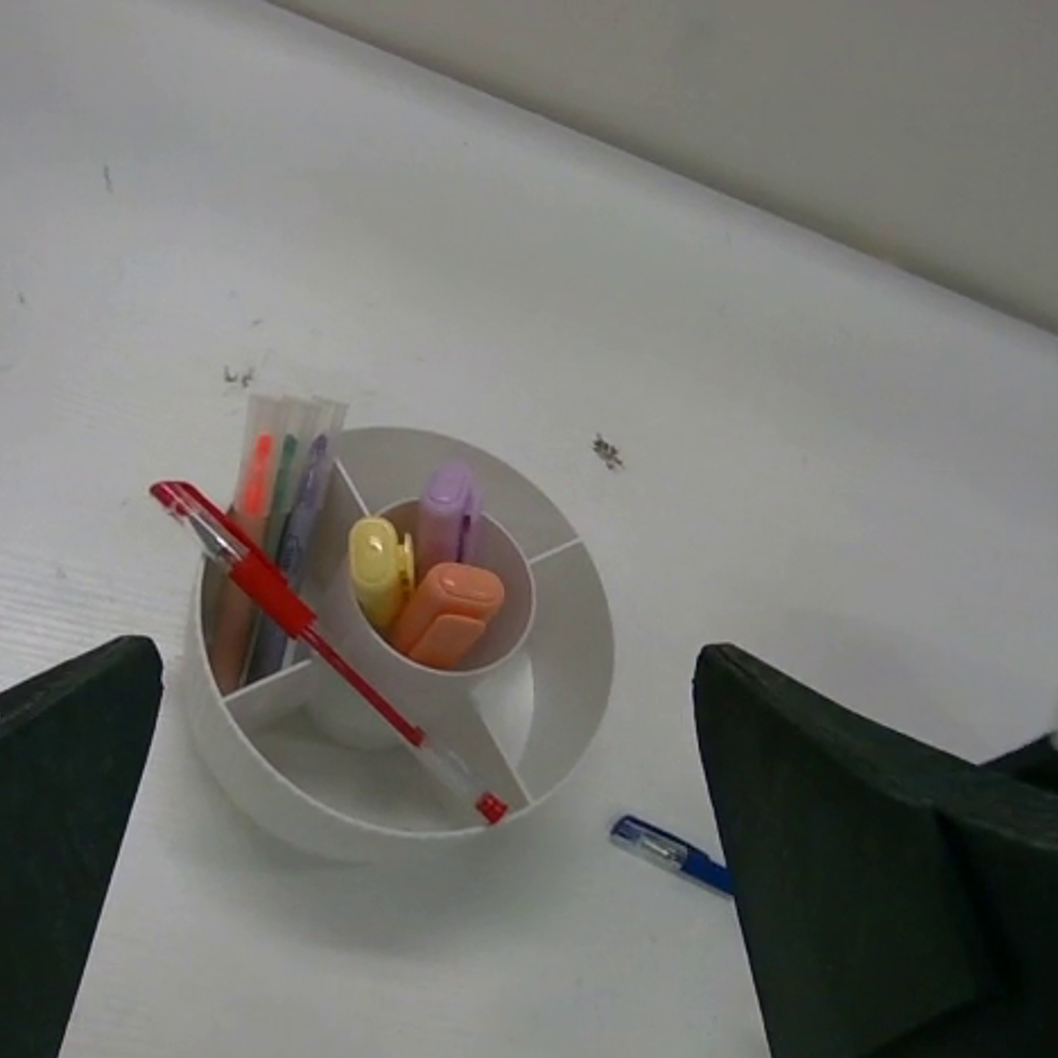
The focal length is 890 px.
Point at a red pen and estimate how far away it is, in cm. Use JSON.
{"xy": [254, 575], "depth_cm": 27.2}
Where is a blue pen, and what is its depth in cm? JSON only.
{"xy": [640, 837], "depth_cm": 38.5}
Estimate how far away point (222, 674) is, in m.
0.30
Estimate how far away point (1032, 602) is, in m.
0.55
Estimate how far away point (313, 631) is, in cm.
27.2
